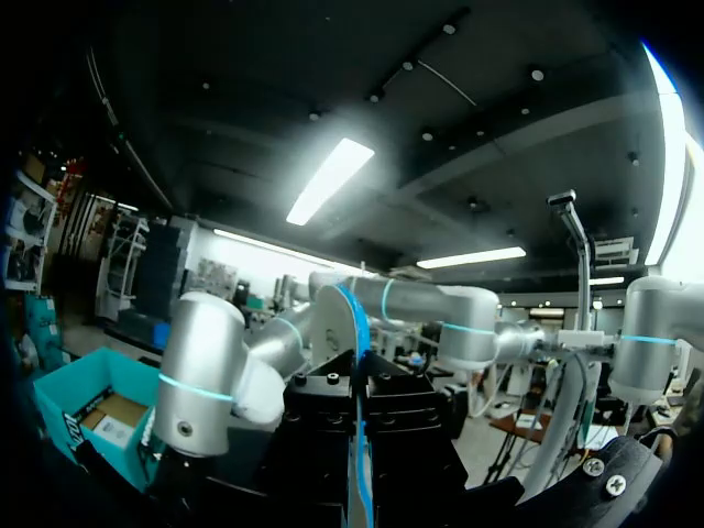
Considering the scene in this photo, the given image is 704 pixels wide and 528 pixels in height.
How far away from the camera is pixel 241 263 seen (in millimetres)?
4266

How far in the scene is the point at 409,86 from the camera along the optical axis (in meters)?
1.403

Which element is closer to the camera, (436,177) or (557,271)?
(436,177)

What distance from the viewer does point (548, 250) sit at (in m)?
3.172

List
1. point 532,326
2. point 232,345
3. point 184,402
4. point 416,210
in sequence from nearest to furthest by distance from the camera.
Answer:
point 184,402 < point 232,345 < point 532,326 < point 416,210

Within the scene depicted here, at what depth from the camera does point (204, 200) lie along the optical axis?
147.34 inches

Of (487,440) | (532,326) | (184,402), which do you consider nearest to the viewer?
(184,402)

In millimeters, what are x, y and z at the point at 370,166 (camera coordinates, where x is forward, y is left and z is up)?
(2517, -135, 1207)

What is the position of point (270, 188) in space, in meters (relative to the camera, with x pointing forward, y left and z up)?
(3.195, 1.340, 1.240)

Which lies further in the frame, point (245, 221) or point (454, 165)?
point (245, 221)

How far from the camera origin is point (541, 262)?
3.571 meters

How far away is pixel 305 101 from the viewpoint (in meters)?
1.693

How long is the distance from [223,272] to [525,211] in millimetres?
5240

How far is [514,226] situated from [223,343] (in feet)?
12.226

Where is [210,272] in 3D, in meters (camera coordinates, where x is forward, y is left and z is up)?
(3.957, 2.938, -0.036)

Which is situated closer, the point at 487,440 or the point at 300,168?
the point at 487,440

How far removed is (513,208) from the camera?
8.300 ft

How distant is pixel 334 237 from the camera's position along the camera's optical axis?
451.9 cm

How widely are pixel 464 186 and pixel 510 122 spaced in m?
1.204

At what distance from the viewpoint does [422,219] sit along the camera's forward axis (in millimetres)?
3354

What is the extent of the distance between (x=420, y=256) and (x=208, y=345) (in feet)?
15.491

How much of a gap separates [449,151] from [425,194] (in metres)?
0.930

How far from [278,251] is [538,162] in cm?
460.7
